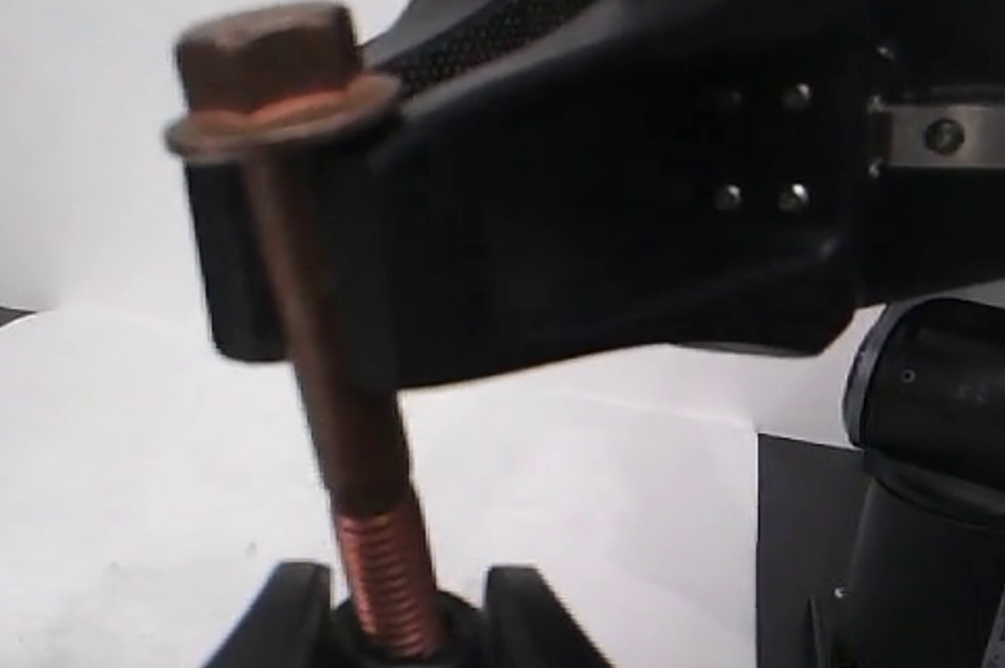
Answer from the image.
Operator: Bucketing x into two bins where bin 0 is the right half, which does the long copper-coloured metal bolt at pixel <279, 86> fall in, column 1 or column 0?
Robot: Column 1.
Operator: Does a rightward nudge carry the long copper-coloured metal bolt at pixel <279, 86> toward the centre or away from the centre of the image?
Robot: Toward the centre.
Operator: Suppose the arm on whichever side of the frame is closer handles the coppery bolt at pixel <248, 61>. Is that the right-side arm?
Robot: No.
